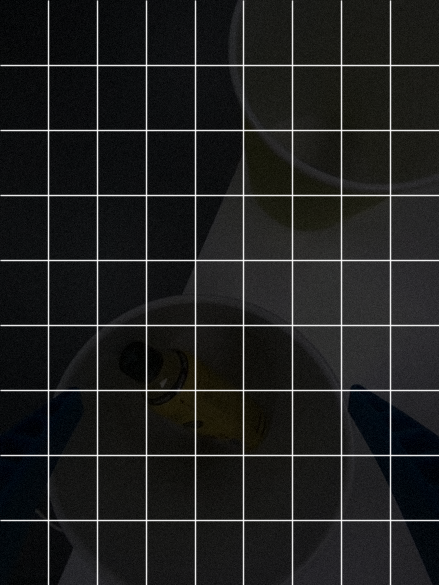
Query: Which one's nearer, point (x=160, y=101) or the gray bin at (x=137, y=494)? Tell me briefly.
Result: That's the gray bin at (x=137, y=494).
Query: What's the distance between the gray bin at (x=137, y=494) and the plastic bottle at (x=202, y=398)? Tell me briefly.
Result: About 9.8 centimeters apart.
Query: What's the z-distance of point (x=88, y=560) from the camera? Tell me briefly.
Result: It's roughly 23.5 centimeters from the lens.
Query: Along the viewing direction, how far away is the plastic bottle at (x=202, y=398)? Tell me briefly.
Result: 32.3 centimeters or so.
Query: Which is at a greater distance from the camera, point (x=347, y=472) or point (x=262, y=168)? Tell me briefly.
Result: I'd go with point (x=262, y=168).
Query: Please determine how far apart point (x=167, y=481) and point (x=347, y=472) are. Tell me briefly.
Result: About 19.3 centimeters.
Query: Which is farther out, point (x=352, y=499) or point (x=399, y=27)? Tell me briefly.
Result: Point (x=352, y=499) is more distant.
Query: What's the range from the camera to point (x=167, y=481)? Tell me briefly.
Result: 35.3 centimeters.
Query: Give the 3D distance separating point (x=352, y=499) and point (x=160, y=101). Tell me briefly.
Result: About 58.5 centimeters.
